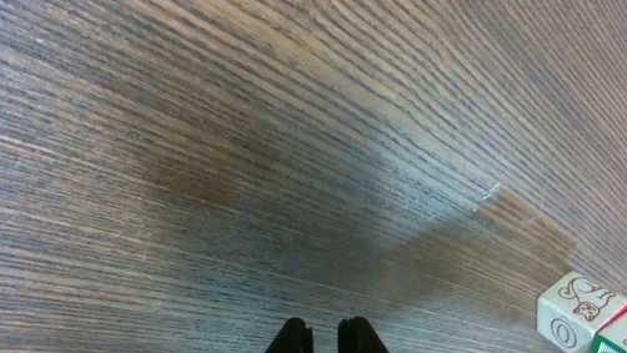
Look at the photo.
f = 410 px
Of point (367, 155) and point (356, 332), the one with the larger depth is point (367, 155).
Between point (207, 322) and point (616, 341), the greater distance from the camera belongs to point (616, 341).
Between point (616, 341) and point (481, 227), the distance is 9cm.
